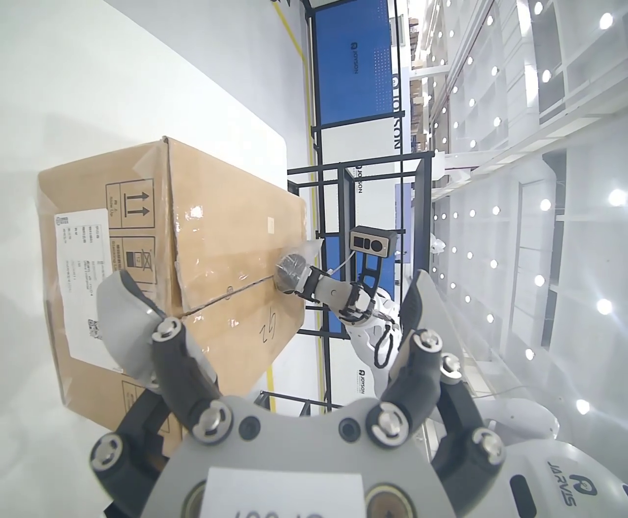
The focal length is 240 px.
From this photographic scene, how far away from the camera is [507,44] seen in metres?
3.34

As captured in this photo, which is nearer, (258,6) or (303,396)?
(258,6)

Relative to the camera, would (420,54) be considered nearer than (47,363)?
No

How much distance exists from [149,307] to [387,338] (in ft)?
1.37

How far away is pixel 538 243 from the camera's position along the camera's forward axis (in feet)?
12.58

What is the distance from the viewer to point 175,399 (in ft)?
0.21

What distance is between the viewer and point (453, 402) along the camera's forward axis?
2.81 inches

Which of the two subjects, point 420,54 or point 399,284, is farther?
point 420,54

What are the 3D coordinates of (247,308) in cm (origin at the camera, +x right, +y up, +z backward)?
(-5.7, -4.9, -25.3)

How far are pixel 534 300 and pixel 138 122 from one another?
18.412 ft

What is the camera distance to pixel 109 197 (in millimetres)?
168

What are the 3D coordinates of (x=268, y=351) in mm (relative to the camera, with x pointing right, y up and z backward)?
(-42, -116, -305)

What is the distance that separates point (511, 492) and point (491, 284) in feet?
18.13

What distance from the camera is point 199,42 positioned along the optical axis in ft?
3.94

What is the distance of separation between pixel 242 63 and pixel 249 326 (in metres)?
2.00

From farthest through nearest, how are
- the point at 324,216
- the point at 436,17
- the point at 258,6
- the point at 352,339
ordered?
1. the point at 436,17
2. the point at 324,216
3. the point at 258,6
4. the point at 352,339

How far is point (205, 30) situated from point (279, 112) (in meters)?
0.97

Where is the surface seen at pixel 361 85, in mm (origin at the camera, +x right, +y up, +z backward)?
(727, 2089, -2679)

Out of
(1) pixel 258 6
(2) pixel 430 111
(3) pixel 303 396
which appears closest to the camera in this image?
(1) pixel 258 6

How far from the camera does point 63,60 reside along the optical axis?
7.95 inches

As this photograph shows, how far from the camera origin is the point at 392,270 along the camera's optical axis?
9.563 ft

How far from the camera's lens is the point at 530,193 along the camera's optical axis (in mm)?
3863

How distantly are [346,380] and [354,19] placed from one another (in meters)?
4.61
